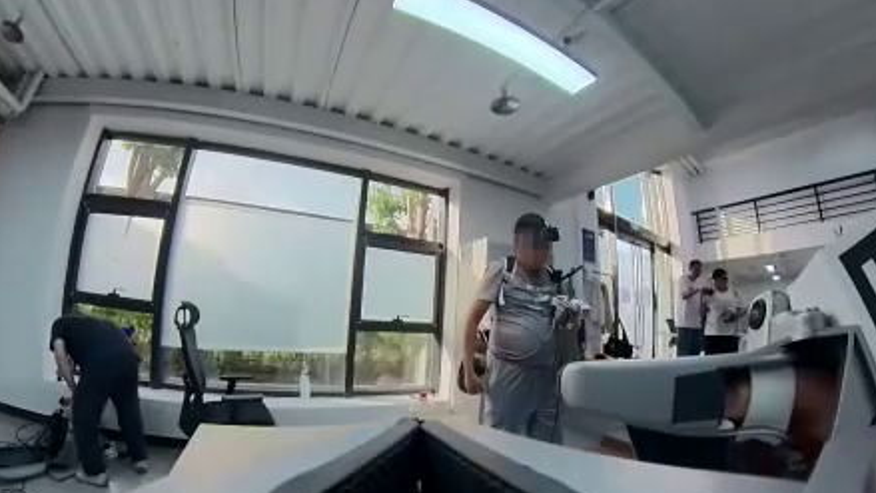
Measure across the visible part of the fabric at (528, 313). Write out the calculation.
Real size ≈ 31.8 cm
Opposite edges: (492, 315), (552, 313)
Size in pixels = √((552 - 492)² + (315 - 313)²) = 60 px
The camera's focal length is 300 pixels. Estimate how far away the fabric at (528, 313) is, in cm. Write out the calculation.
Distance from the camera = focal length · real size / size in pixels = 300 · 31.8 / 60 = 159.0 cm
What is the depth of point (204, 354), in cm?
219.8
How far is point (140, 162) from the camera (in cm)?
206.4
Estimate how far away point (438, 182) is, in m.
3.060
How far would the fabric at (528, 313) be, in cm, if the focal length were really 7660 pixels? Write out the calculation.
Distance from the camera = focal length · real size / size in pixels = 7660 · 31.8 / 60 = 4059.8 cm
